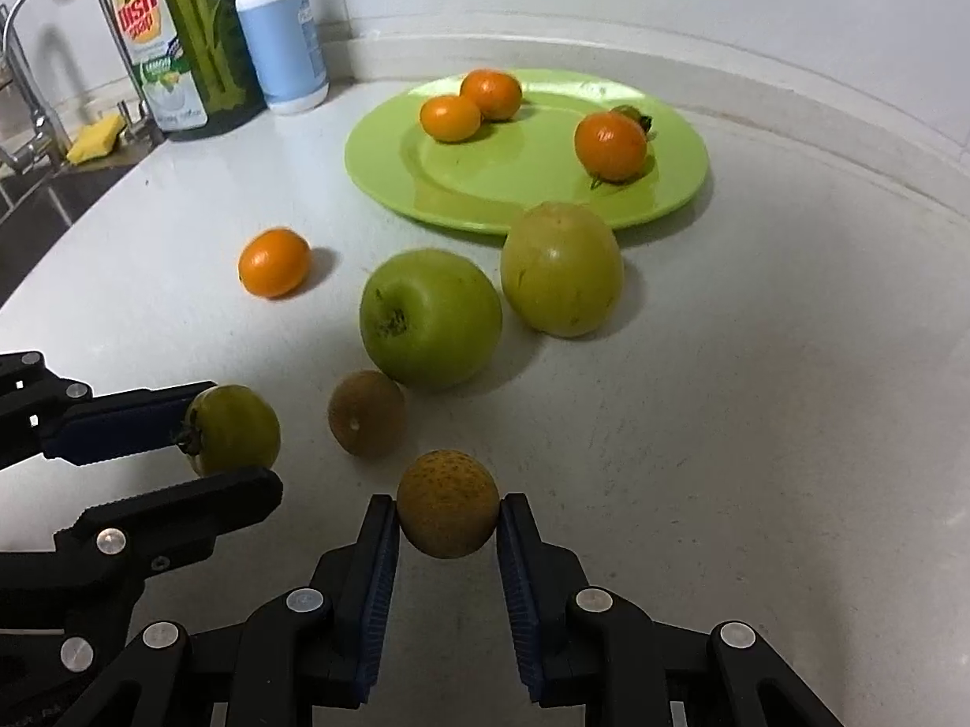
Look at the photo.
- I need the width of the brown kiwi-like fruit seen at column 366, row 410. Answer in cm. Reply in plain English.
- The brown kiwi-like fruit seen at column 366, row 410 is roughly 2.7 centimeters across.
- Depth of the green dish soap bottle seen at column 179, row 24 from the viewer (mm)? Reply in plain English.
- In camera coordinates, the green dish soap bottle seen at column 179, row 24 has a depth of 278 millimeters.
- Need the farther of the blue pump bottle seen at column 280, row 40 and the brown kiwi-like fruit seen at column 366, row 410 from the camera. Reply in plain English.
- Of the blue pump bottle seen at column 280, row 40 and the brown kiwi-like fruit seen at column 366, row 410, the more distant from the viewpoint is the blue pump bottle.
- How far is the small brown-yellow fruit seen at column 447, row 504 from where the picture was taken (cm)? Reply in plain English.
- Relative to the camera, the small brown-yellow fruit seen at column 447, row 504 sits at a depth of 11.0 centimeters.
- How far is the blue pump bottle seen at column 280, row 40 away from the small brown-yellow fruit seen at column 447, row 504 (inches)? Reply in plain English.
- The blue pump bottle seen at column 280, row 40 and the small brown-yellow fruit seen at column 447, row 504 sit about 15.3 inches from each other.
